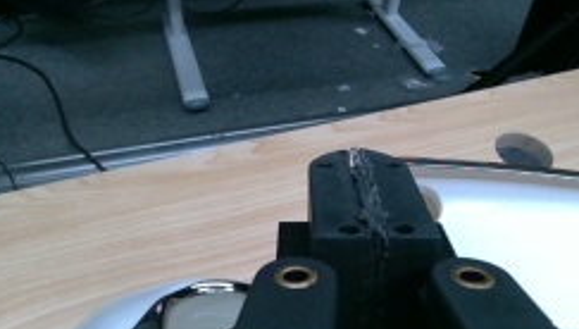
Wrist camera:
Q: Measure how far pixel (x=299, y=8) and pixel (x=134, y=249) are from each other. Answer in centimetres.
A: 161.7 centimetres
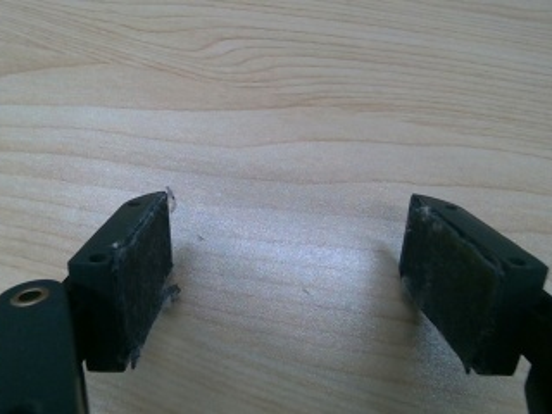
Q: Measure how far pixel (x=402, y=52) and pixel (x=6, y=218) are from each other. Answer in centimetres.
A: 15.3 centimetres
